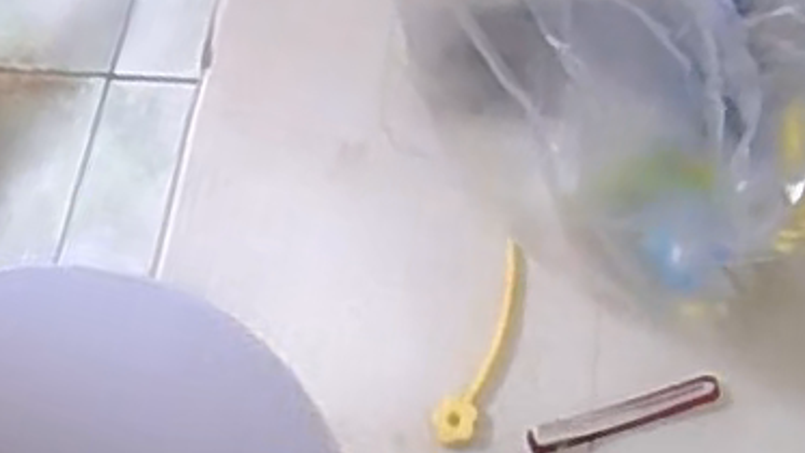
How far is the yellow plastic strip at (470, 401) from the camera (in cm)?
51.6
